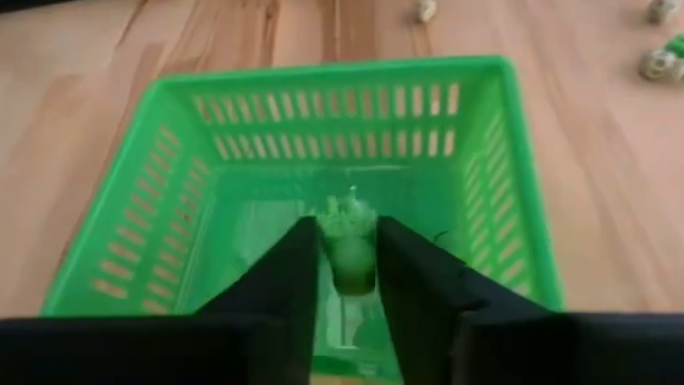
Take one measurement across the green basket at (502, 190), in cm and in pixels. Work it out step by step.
Actual span ≈ 15.0 cm
Edge pixels: (101, 189), (535, 181)
Span in the image = √((535 − 101)² + (189 − 181)²) = 434 px
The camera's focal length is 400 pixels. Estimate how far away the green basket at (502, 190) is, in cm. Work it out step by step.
Depth = focal length × actual span ÷ span in the image = 400 × 15.0 ÷ 434 = 13.8 cm
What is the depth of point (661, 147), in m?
0.174
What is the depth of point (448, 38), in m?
0.239
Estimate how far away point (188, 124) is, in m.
0.188
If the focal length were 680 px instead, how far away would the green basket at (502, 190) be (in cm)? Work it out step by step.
Depth = focal length × actual span ÷ span in the image = 680 × 15.0 ÷ 434 = 23.5 cm
